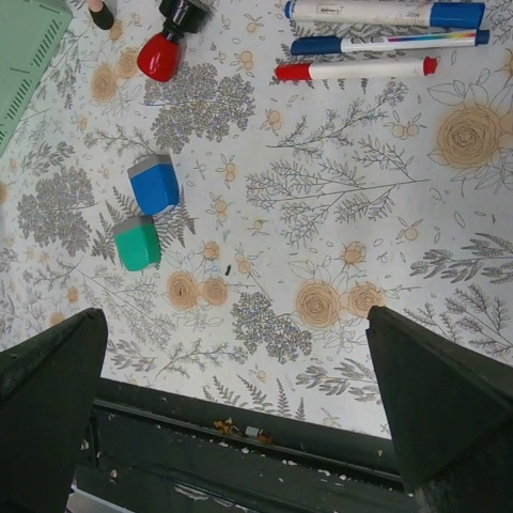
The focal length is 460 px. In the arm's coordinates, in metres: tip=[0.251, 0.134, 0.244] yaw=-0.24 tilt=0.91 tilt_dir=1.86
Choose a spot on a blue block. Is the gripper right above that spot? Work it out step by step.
Blue block: at (153, 181)
Going straight down, the gripper lands at: (410, 251)
Error right in the image: about -0.234 m
Error up in the image: about 0.058 m
Image right, in the arm's axes = (cos(yaw), sin(yaw)) = (cos(-0.24), sin(-0.24)) = (0.971, -0.238)
Image up, in the arm's axes = (-sin(yaw), cos(yaw)) = (0.238, 0.971)
Move = error right * image right + error up * image up = -0.234 * (0.971, -0.238) + 0.058 * (0.238, 0.971) = (-0.213, 0.112) m
Goal = tip + move = (0.251, 0.134) + (-0.213, 0.112) = (0.038, 0.246) m
Length of the move = sqrt((-0.213)^2 + 0.112^2) = 0.241 m
Lined up (within 0.02 m)? 0.241 >= 0.02, so no
